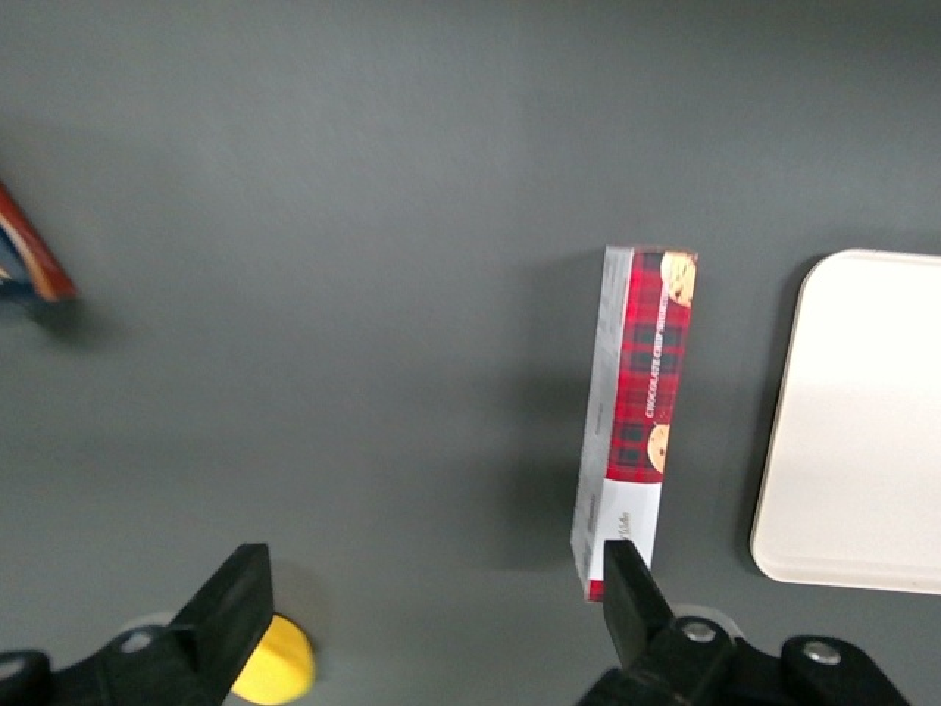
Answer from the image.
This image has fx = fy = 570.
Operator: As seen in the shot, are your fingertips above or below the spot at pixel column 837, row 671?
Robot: above
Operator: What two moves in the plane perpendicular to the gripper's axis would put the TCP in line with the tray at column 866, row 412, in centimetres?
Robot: right 32.5 centimetres, then down 3.6 centimetres
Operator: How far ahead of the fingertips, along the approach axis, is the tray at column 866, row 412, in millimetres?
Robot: 282 millimetres
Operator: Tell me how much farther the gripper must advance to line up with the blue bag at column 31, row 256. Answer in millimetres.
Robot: 241 millimetres
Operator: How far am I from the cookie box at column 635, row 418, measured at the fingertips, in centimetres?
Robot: 23.2 centimetres
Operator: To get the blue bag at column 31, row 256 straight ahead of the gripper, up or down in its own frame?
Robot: up
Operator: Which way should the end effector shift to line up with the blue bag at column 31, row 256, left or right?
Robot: left
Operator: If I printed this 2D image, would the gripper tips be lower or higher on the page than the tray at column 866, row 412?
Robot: lower
